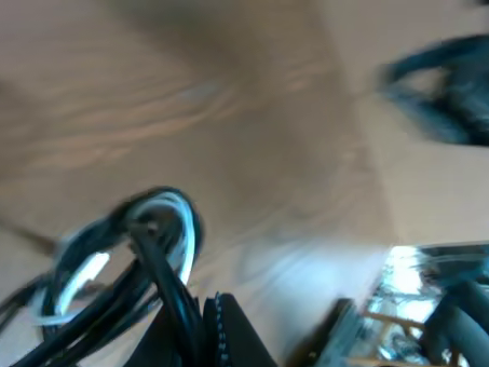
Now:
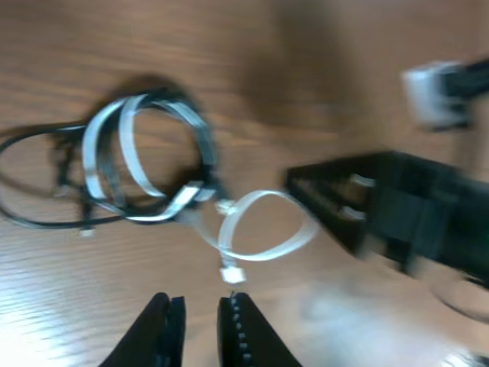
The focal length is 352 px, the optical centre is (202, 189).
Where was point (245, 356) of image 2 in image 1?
on the gripper
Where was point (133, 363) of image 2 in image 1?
on the gripper
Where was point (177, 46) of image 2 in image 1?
[19, 88]
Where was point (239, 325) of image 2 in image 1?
on the gripper
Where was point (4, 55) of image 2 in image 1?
out of view
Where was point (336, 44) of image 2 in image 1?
[176, 36]
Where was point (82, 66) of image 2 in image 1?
out of view
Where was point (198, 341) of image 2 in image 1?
hidden
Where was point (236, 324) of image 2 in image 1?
on the gripper
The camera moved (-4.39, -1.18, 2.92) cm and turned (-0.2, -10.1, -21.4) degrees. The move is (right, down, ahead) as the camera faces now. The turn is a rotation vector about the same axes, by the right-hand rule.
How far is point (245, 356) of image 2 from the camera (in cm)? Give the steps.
In image 1: it moves with the camera, so can't triangulate
Depth by eye ~ 6.7 cm
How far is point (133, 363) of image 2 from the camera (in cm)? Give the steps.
In image 1: it moves with the camera, so can't triangulate
Depth by eye ~ 6.1 cm
